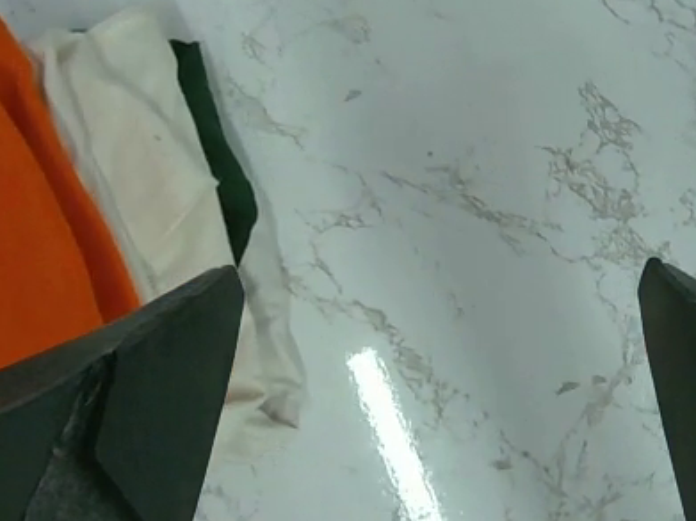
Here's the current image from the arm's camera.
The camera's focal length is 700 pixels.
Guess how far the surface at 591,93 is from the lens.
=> From the look of it, the surface at 591,93 is 42.7 cm from the camera.
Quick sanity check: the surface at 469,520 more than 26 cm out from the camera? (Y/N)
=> Y
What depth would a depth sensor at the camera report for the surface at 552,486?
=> The camera is separated from the surface at 552,486 by 43.1 cm.
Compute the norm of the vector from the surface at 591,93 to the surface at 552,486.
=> Taking depth into account, the surface at 591,93 and the surface at 552,486 are 24.9 cm apart.
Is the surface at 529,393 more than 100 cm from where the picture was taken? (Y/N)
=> N
